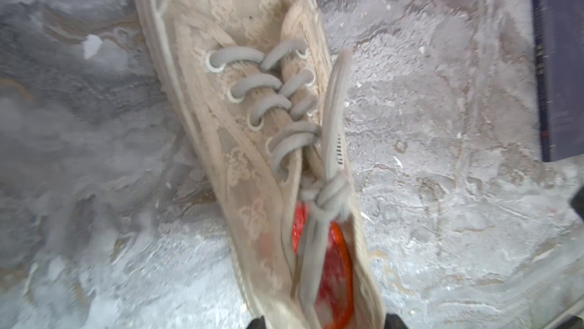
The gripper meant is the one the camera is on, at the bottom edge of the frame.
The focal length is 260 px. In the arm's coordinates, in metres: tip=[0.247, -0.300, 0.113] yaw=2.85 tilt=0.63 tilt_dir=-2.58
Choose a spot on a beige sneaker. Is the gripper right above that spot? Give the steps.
Beige sneaker: at (226, 3)
Spot straight below the gripper: (304, 302)
Gap right in the picture ≈ -0.028 m
Gap up in the picture ≈ 0.134 m
Picture right, in the arm's axes = (cos(yaw), sin(yaw)) = (cos(2.85), sin(2.85)) = (-0.958, 0.287)
Picture up, in the arm's axes = (-sin(yaw), cos(yaw)) = (-0.287, -0.958)
Move = gap right × picture right + gap up × picture up = -0.028 × (-0.958, 0.287) + 0.134 × (-0.287, -0.958) = (-0.012, -0.136) m
Target = tip + move = (0.247, -0.300) + (-0.012, -0.136) = (0.235, -0.436) m
Distance to move = √((-0.012)² + (-0.136)²) = 0.137 m
Lined up (within 0.02 m)? 0.137 ≥ 0.02, so no
